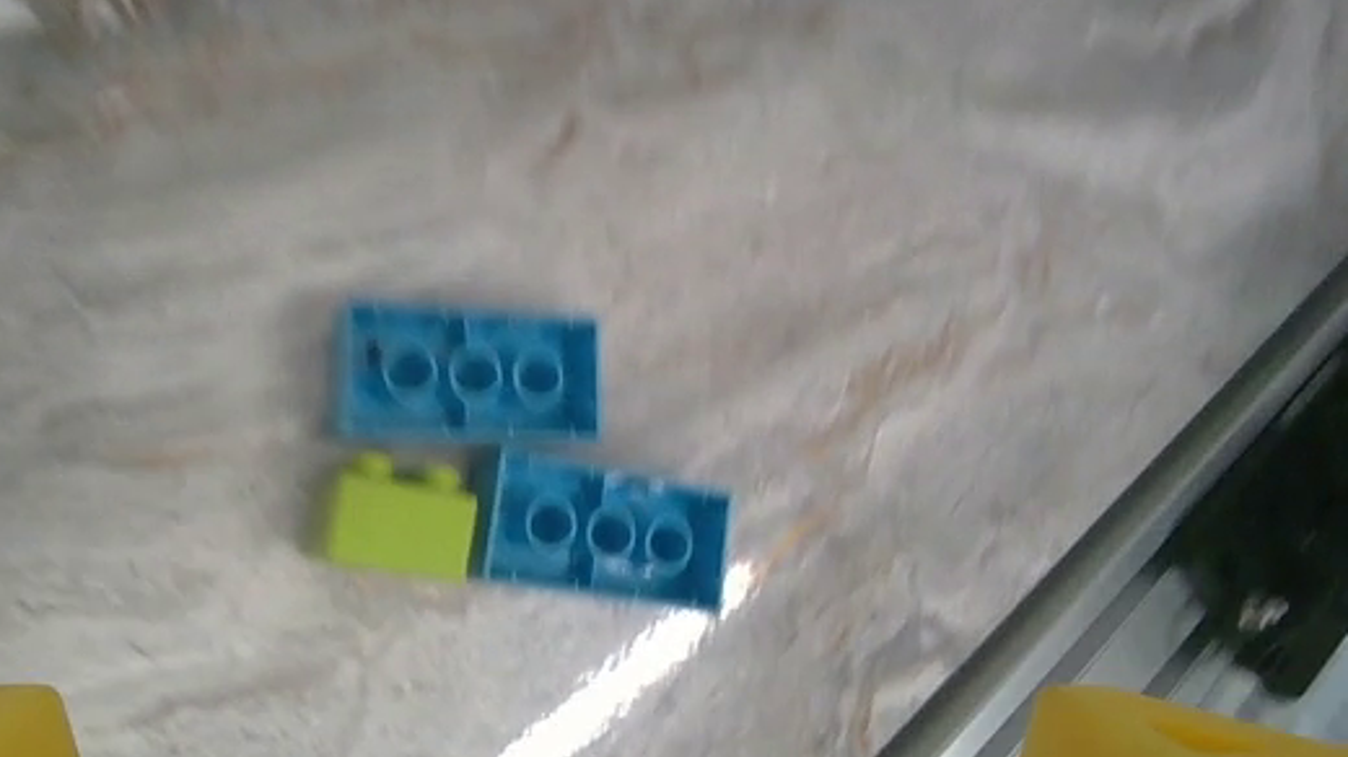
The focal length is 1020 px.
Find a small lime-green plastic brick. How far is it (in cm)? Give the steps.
Position in the image: (395, 522)
Endpoints: (331, 505), (472, 525)
Size in the image = sqrt((472 - 331)^2 + (525 - 505)^2) = 142 px
Physical size ≈ 3.2 cm
Distance from the camera = focal length * physical size / size in the image = 1020 * 3.2 / 142 = 23.0 cm
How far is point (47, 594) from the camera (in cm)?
22.2
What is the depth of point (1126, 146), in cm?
37.1
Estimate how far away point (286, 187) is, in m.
0.26
